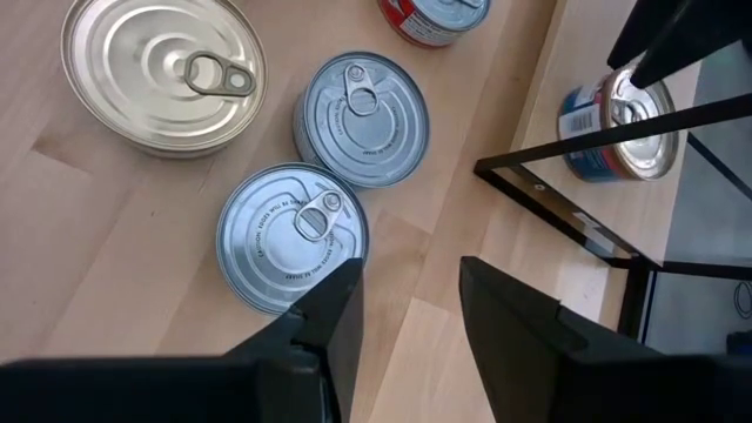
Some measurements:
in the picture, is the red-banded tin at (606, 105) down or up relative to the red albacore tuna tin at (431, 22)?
down
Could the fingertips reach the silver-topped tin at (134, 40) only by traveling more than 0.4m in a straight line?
No
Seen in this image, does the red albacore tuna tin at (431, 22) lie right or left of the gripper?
right
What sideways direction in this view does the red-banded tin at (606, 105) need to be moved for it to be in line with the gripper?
left
